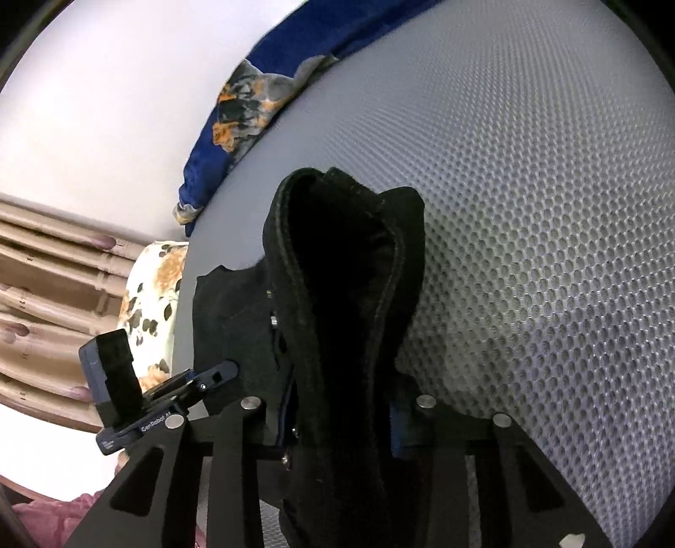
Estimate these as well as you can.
Check which of the surface at x=169, y=396 and the surface at x=157, y=272 is farther from the camera. Return JSON. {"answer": "surface at x=157, y=272"}
Tell me the depth offset from the surface at x=284, y=419 to the surface at x=484, y=199. [centimeters] Round it. Return JSON. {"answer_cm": 4}
How far is it from the surface at x=157, y=272 over to the surface at x=284, y=419? [centimeters] Round it. Return JSON. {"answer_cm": 92}
I'm trying to tell which is farther from the camera, the surface at x=440, y=374 or the surface at x=132, y=237. Return JSON. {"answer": "surface at x=132, y=237"}
If I'm looking through this camera, how far away is the surface at x=301, y=453? [centimeters] Round it. Return JSON. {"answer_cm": 7}
